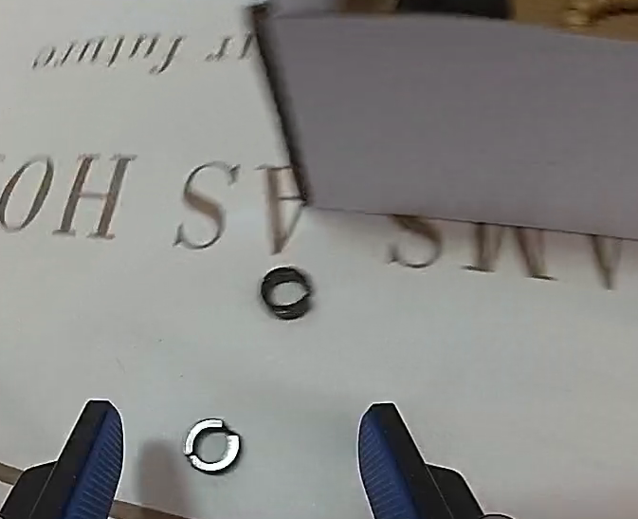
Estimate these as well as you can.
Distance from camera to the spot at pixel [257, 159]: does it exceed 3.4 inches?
Yes
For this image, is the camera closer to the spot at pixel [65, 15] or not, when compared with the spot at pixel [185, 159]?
No
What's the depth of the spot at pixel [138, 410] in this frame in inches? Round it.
6 inches
